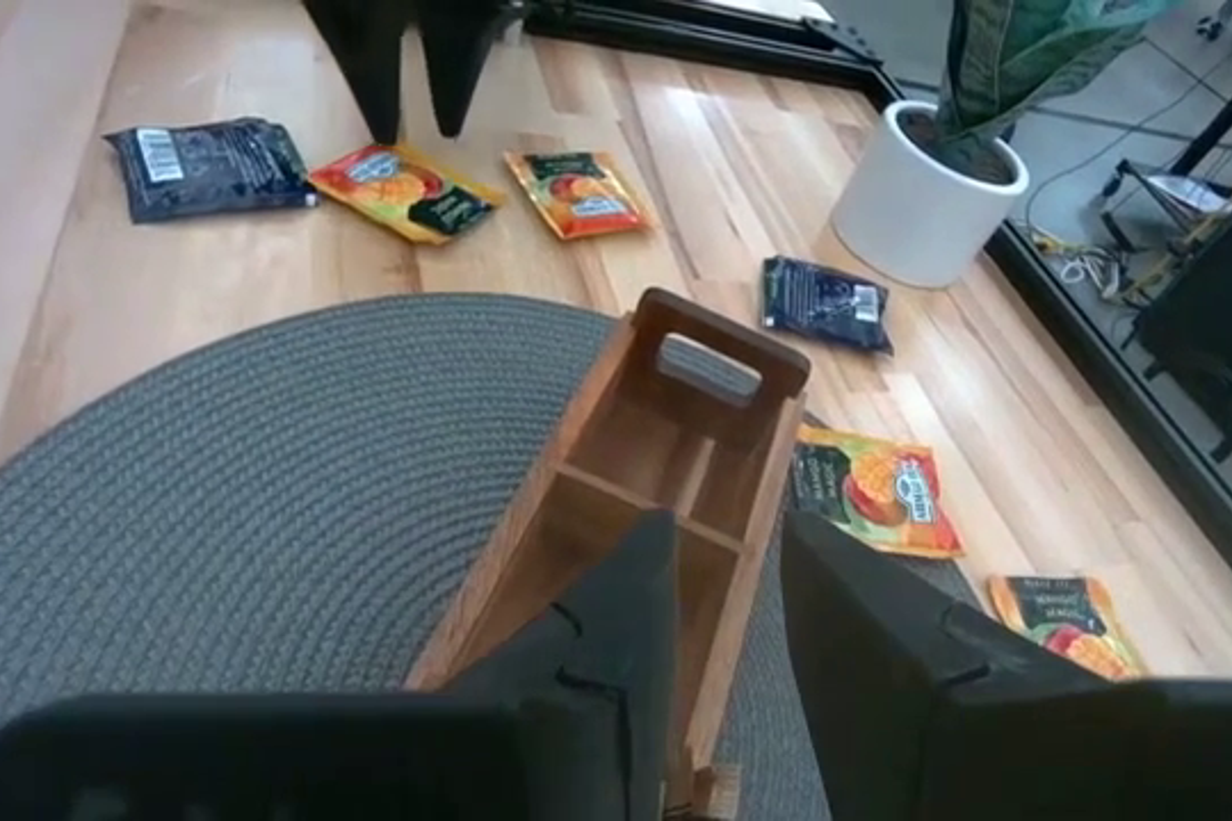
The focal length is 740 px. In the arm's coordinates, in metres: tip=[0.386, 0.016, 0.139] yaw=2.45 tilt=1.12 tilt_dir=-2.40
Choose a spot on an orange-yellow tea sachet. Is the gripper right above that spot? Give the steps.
Orange-yellow tea sachet: at (589, 206)
Going straight down, the gripper lands at: (561, 812)
Gap right in the picture ~ -0.015 m (measured in the arm's xy plane; from this camera angle, the point appears right of the landing spot)
Gap up in the picture ~ 0.298 m
Picture right, in the arm's axes = (cos(yaw), sin(yaw)) = (cos(2.45), sin(2.45)) = (-0.770, 0.638)
Picture up, in the arm's axes = (-sin(yaw), cos(yaw)) = (-0.638, -0.770)
Move = gap right * picture right + gap up * picture up = -0.015 * (-0.770, 0.638) + 0.298 * (-0.638, -0.770) = (-0.179, -0.239) m
Goal = tip + move = (0.386, 0.016) + (-0.179, -0.239) = (0.207, -0.223) m
Length of the move = sqrt((-0.179)**2 + (-0.239)**2) = 0.299 m
Lined up (within 0.02 m)? 0.299 >= 0.02, so no
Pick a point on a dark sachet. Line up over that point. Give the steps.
Dark sachet: at (822, 304)
Going straight down, the gripper lands at: (561, 812)
Gap right in the picture ~ 0.117 m
Gap up in the picture ~ 0.260 m
Picture right, in the arm's axes = (cos(yaw), sin(yaw)) = (cos(2.45), sin(2.45)) = (-0.770, 0.638)
Picture up, in the arm's axes = (-sin(yaw), cos(yaw)) = (-0.638, -0.770)
Move = gap right * picture right + gap up * picture up = 0.117 * (-0.770, 0.638) + 0.260 * (-0.638, -0.770) = (-0.256, -0.126) m
Goal = tip + move = (0.386, 0.016) + (-0.256, -0.126) = (0.130, -0.110) m
Length of the move = sqrt((-0.256)**2 + (-0.126)**2) = 0.285 m
Lined up already (within 0.02 m)? 0.285 >= 0.02, so no
